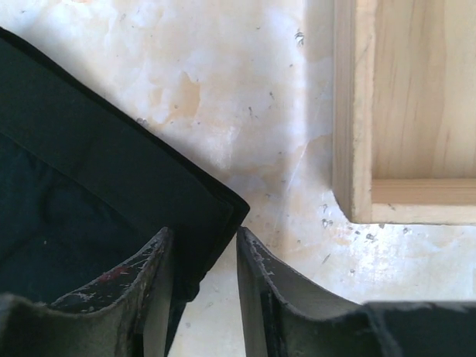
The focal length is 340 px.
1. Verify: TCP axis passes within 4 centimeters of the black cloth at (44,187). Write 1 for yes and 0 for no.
0
